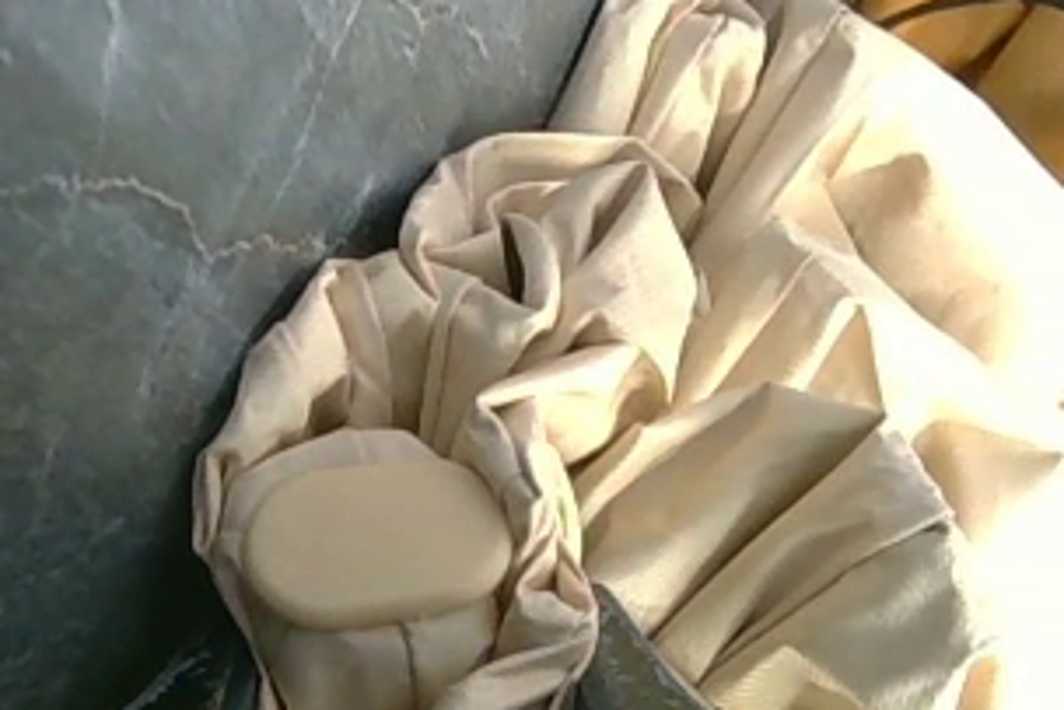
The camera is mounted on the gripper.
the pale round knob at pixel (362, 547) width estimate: 1.4 centimeters.
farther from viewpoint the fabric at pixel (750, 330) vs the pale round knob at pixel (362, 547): The fabric.
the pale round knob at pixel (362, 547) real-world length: 2.3 centimeters.
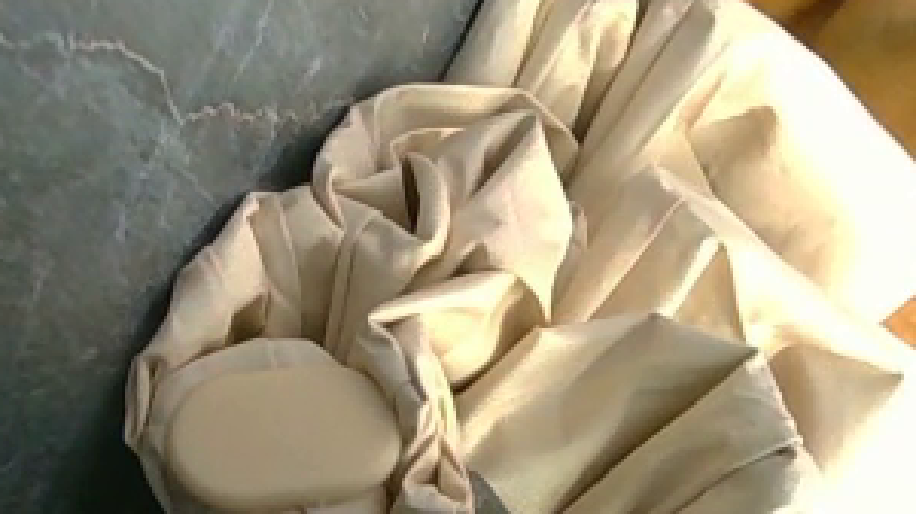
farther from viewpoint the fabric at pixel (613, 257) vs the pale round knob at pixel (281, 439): The fabric.
